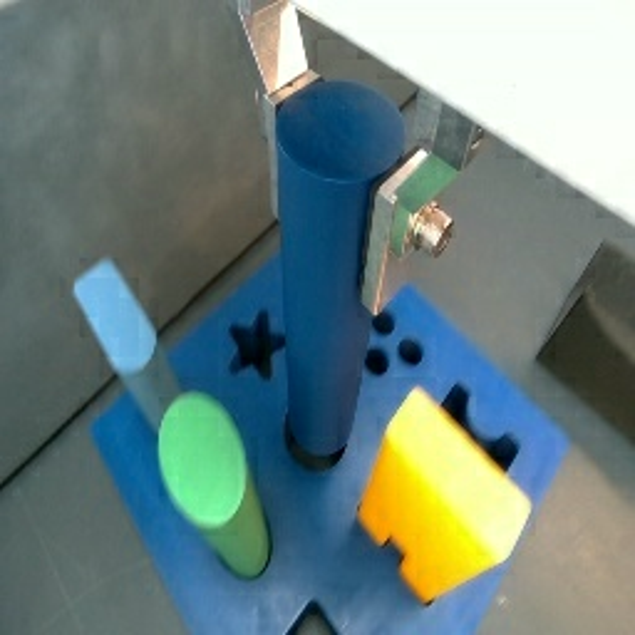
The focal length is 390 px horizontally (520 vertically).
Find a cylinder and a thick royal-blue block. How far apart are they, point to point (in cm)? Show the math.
Cylinder: pixel (204, 467), depth ≈ 14.6 cm
Thick royal-blue block: pixel (336, 140), depth ≈ 12.1 cm
Gap across the image ≈ 9.6 cm
Depth gap = 14.6 - 12.1 = 2.5 cm
Straight-line distance = √(gap across the image² + depth gap²) = √(9.6² + 2.5²) = 9.9 cm
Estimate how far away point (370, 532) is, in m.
0.226
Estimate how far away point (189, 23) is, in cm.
33.8
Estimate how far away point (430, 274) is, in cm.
37.8
